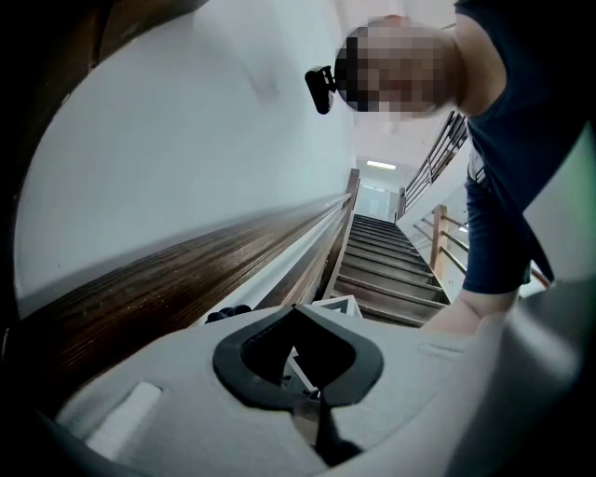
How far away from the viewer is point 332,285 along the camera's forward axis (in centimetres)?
104.9

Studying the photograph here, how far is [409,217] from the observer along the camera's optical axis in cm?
242.1

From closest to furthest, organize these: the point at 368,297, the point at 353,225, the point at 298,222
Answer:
the point at 298,222, the point at 368,297, the point at 353,225

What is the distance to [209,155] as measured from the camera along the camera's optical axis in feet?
0.503

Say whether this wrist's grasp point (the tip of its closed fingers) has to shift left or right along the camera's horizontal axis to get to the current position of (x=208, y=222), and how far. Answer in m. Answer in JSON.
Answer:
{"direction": "left", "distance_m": 0.138}

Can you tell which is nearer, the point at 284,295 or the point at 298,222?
the point at 298,222

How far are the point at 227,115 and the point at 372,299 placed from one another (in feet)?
4.362

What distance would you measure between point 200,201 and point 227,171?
62mm

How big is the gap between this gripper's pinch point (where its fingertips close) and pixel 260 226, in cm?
12.3

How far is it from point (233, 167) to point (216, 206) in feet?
0.219

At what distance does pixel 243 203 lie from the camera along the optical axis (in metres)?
0.241

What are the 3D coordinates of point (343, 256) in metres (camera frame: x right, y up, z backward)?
(0.527, -0.223, -1.572)

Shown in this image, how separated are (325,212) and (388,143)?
5.200 m

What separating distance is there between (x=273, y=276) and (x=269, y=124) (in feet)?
1.352

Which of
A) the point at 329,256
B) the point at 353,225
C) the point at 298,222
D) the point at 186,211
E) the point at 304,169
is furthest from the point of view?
the point at 353,225

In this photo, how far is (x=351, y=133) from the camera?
1.258 m

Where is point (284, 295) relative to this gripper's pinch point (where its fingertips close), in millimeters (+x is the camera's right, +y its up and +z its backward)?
(-41, -93, -227)

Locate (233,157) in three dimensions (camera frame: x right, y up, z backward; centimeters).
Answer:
(-9.9, 12.3, -18.8)

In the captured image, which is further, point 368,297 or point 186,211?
point 368,297

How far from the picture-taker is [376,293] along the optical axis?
3.453ft

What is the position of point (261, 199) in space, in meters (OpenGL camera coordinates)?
(-0.076, 0.079, -0.284)

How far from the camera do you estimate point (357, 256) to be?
5.241 ft

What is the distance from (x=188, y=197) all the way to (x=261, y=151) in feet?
0.528

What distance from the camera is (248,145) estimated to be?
206 millimetres

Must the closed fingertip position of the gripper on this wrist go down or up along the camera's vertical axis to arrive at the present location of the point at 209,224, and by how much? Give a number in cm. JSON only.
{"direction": "up", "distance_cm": 7.3}

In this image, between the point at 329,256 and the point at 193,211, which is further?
the point at 329,256

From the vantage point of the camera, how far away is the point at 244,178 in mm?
224
